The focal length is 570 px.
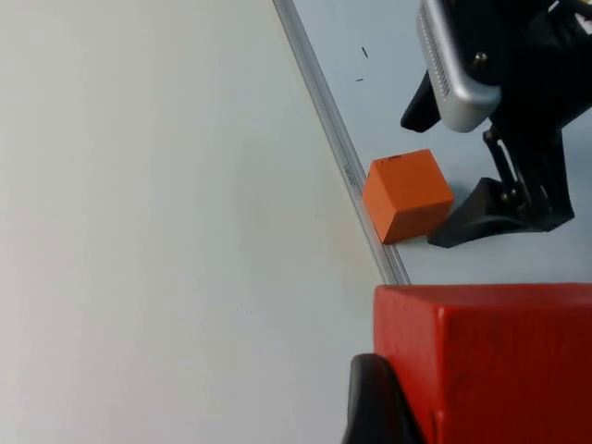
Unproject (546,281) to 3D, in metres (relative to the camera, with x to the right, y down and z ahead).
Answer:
(0.195, 0.039, 0.451)

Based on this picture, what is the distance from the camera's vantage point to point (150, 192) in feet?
1.56

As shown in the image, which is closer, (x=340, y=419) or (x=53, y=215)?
(x=340, y=419)

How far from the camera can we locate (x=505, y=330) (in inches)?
3.66

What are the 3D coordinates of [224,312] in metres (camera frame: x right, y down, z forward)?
(-0.056, 0.060, 0.425)

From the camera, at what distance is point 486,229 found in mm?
366

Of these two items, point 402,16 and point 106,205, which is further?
point 402,16

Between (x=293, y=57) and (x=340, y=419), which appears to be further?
(x=293, y=57)

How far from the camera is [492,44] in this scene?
0.28 metres

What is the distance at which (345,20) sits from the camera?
59.5 centimetres

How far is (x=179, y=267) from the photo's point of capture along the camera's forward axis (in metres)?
0.44

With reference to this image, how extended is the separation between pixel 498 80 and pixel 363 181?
226 mm

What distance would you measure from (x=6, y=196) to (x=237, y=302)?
0.21 meters

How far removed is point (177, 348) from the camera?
40.9 cm

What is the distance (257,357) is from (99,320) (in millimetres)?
119

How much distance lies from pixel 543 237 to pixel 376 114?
18.3 cm

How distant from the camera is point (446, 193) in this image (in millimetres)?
423

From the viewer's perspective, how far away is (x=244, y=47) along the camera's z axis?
0.57 meters

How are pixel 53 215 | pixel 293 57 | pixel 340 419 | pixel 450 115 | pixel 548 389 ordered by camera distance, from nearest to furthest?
pixel 548 389 < pixel 450 115 < pixel 340 419 < pixel 53 215 < pixel 293 57

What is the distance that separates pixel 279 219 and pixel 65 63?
0.27 m

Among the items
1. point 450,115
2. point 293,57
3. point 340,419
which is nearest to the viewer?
point 450,115

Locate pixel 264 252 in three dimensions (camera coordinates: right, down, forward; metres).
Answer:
(-0.028, 0.016, 0.453)
